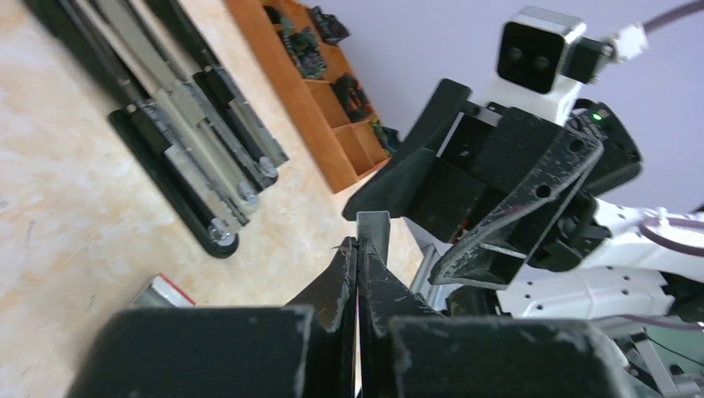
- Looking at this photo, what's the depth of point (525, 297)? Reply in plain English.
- Roughly 0.470 m from the viewpoint.
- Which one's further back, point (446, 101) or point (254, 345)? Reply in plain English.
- Point (446, 101), I'd say.
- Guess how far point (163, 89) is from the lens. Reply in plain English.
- That's 0.347 m.
